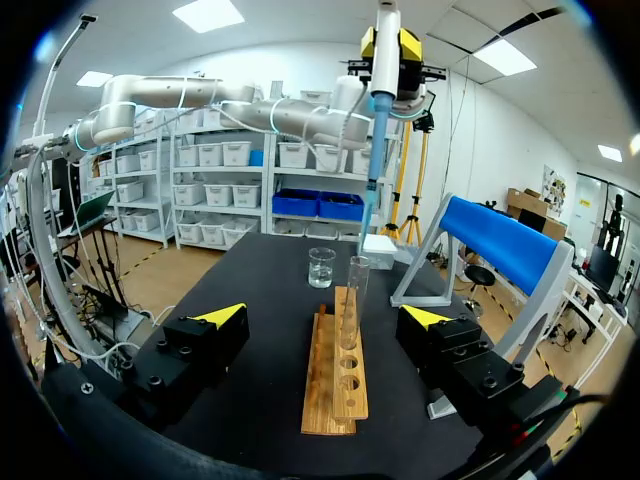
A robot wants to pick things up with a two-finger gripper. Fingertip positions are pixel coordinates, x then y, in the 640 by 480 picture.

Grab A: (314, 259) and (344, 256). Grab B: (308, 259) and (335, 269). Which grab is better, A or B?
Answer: B

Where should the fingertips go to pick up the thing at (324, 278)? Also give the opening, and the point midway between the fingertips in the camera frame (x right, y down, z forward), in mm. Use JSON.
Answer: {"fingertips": [[304, 262], [337, 265]], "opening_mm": 82, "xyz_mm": [-8, 73, 515]}

